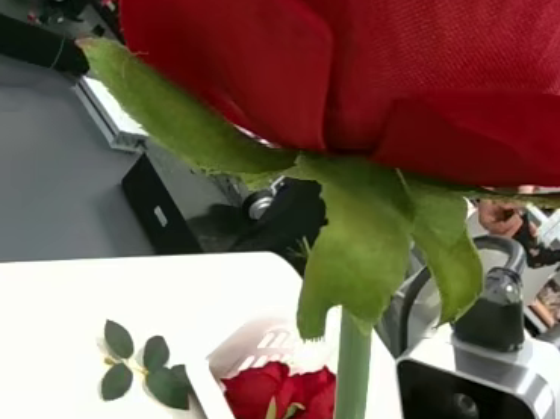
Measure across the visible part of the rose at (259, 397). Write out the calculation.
Real size ≈ 7.1 cm
Endpoints: (231, 409), (295, 384)
Size in pixels = √((295 − 231)² + (409 − 384)²) = 69 px
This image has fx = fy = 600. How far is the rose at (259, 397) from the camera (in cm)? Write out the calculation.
Distance = focal length × real size ÷ size in pixels = 600 × 7.1 ÷ 69 = 61.7 cm
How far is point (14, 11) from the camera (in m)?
2.46
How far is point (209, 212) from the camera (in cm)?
234.9
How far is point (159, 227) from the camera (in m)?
2.24
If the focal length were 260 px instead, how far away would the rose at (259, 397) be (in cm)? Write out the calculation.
Distance = focal length × real size ÷ size in pixels = 260 × 7.1 ÷ 69 = 26.8 cm
